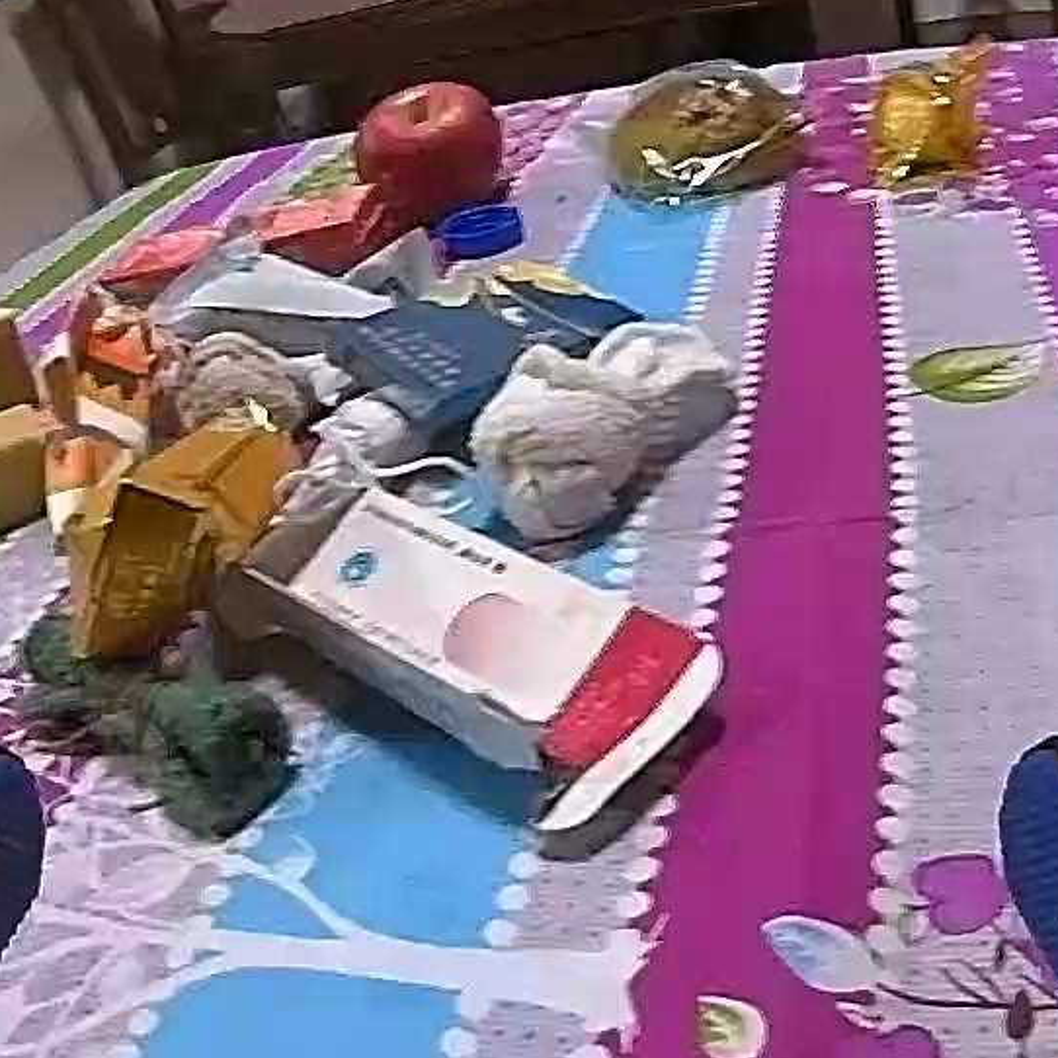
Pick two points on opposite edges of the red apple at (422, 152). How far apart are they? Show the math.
Physical size ≈ 7.6 cm
Opposite edges: (364, 177), (498, 122)
Size in pixels = sqrt((498 - 364)^2 + (177 - 122)^2) = 145 px
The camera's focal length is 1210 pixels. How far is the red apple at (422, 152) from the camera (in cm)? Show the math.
Distance = focal length * physical size / size in pixels = 1210 * 7.6 / 145 = 63.4 cm
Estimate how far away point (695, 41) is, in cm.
152.9
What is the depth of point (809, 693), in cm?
26.3
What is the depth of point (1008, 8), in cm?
227.0
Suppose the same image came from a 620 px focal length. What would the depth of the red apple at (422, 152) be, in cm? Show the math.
Distance = focal length * physical size / size in pixels = 620 * 7.6 / 145 = 32.5 cm
